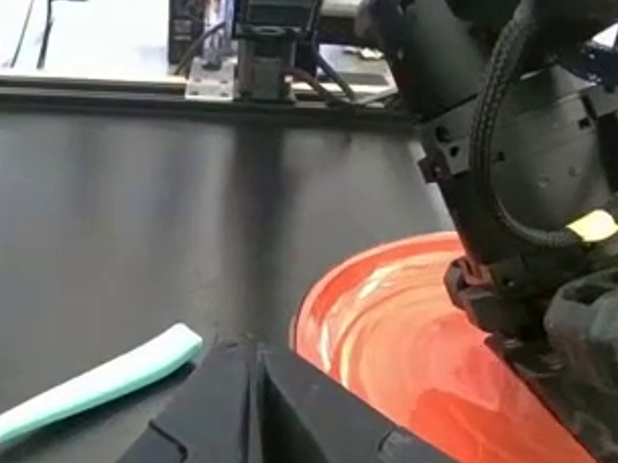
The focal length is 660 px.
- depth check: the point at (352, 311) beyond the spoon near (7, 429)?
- yes
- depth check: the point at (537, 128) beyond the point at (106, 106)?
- no
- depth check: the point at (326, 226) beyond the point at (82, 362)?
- yes
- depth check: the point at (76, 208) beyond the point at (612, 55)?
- yes
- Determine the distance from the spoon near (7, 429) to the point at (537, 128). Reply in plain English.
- roughly 22.9 cm
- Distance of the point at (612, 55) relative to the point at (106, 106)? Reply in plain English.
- I get 54.8 cm.
